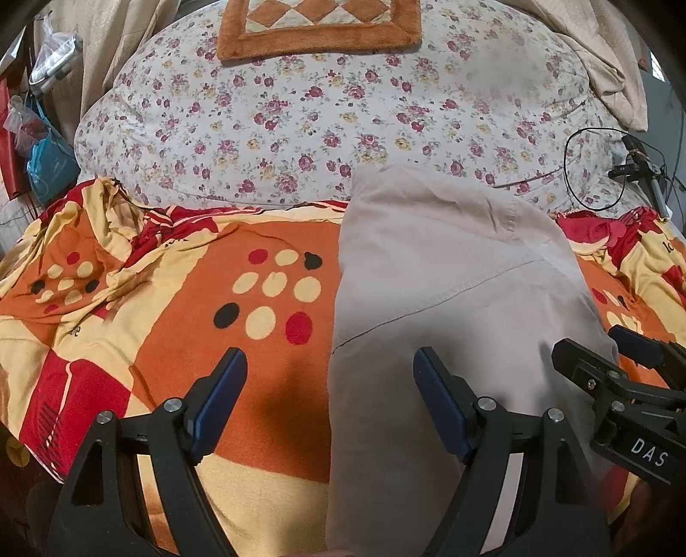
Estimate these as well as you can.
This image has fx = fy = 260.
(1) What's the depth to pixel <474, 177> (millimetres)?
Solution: 383 millimetres
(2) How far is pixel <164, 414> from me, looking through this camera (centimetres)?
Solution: 6.3 centimetres
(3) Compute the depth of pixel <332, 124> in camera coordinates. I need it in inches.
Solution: 15.5 inches
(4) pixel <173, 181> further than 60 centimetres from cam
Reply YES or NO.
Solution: NO
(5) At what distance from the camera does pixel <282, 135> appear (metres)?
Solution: 0.402 metres
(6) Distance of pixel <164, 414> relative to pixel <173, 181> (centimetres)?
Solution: 51.3 centimetres
